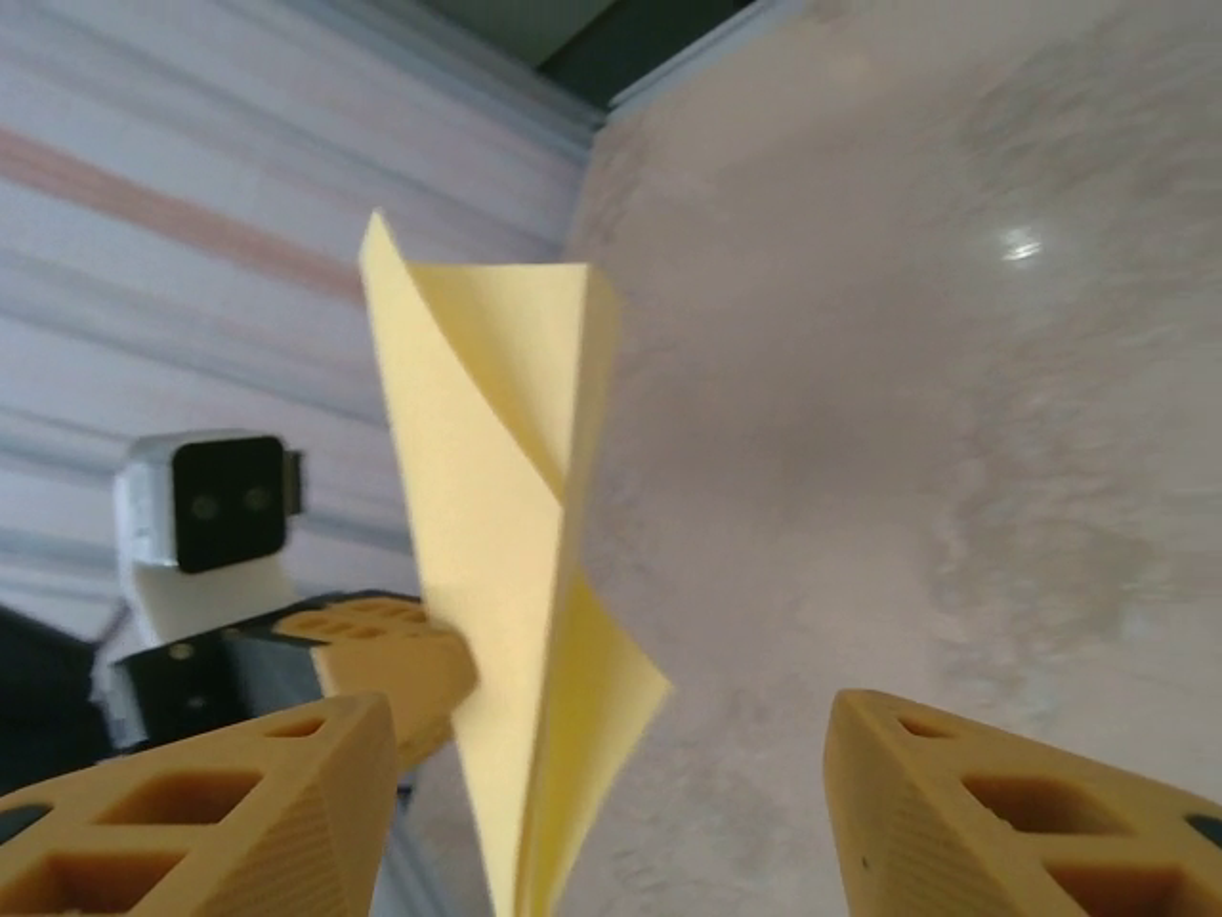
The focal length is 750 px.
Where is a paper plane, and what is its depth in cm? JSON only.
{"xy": [501, 574], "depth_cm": 19.5}
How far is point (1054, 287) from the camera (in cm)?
30.7
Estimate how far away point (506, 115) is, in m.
0.753
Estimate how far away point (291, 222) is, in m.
0.672
